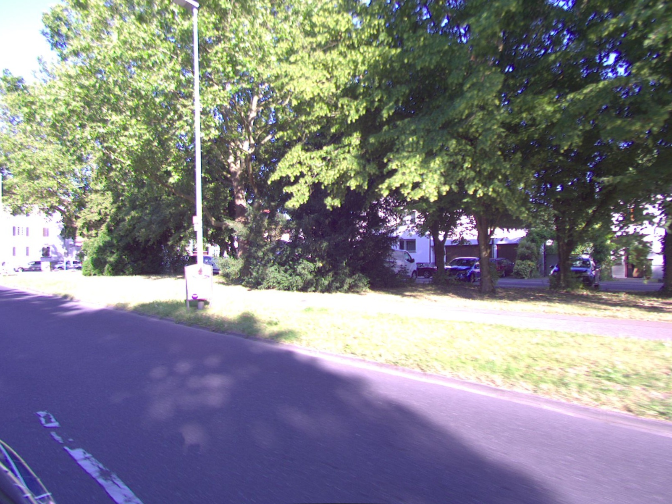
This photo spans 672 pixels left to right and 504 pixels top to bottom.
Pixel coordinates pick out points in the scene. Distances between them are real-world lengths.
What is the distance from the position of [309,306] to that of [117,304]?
250 inches

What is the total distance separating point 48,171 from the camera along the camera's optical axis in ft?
108

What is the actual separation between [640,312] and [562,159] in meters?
4.90

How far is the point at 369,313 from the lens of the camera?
33.5 ft

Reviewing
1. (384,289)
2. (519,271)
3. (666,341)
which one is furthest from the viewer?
(519,271)

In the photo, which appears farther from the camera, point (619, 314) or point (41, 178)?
point (41, 178)

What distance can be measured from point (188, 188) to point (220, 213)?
2.30m

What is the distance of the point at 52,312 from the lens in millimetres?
12442

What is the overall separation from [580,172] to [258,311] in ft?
41.2

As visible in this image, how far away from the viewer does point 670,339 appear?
6647 millimetres

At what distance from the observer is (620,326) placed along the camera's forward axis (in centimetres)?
810

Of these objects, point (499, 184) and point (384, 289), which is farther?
point (384, 289)

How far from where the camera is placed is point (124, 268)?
3514 cm

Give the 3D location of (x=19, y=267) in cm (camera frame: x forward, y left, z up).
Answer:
(5764, 4315, -200)

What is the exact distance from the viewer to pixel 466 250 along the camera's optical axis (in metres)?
38.6

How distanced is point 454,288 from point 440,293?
1492 mm

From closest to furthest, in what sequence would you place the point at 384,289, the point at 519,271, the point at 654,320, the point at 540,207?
1. the point at 654,320
2. the point at 540,207
3. the point at 384,289
4. the point at 519,271

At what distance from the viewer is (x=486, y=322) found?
8.49 m

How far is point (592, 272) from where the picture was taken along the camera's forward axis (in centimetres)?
1697

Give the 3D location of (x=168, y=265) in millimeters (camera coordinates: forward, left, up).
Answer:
(38181, 15176, -1218)

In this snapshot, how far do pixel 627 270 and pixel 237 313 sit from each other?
3103 cm

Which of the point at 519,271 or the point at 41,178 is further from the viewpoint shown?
the point at 41,178

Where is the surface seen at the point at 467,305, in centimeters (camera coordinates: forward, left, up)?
(1211, -382, -149)
